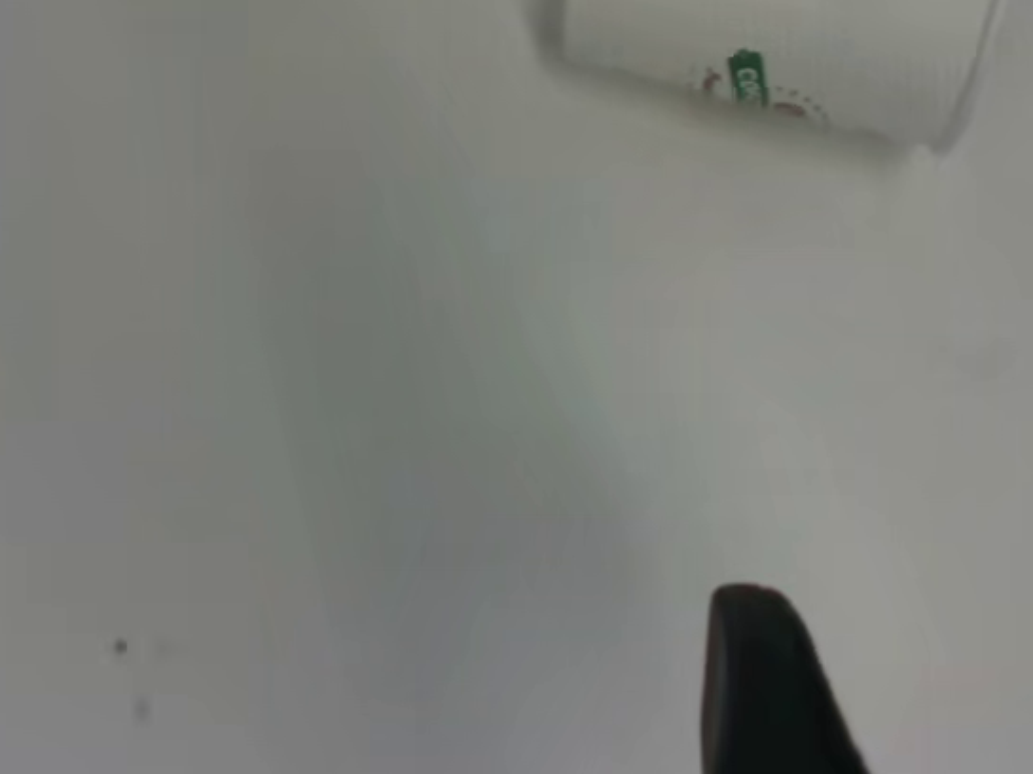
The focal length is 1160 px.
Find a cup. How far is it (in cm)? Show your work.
Position in the image: (776, 33)
Edges: (563, 41), (986, 41)
Size in pixels = 986 - 563 = 423 px
True size ≈ 13.0 cm
Distance = focal length × true size / size in pixels = 1160 × 13.0 / 423 = 35.7 cm
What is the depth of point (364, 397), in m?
0.405
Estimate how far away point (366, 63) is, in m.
0.411
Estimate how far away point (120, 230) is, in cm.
41.1
